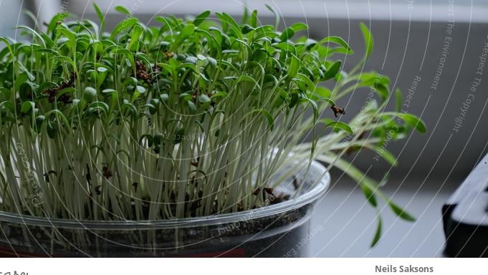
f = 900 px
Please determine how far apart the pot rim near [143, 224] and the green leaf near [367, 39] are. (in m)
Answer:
Just about 0.100m.
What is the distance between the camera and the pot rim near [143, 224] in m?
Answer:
Looks like 0.250m.
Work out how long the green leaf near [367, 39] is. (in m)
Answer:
Probably 0.011m.
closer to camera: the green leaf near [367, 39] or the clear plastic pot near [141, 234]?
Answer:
The clear plastic pot is closest.
